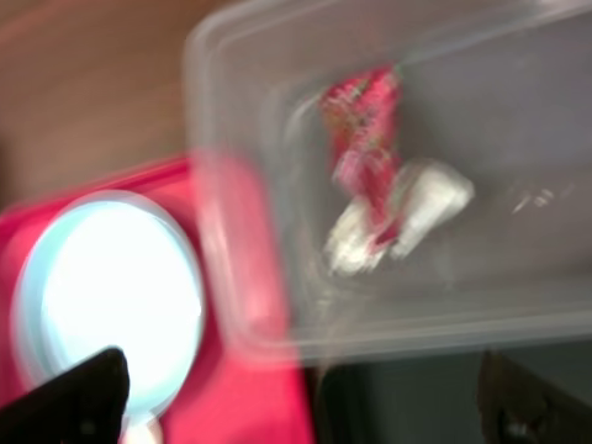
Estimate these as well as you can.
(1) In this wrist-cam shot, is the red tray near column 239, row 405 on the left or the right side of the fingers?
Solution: The answer is left.
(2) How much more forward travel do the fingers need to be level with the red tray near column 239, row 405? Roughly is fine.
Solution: It's 14 cm.
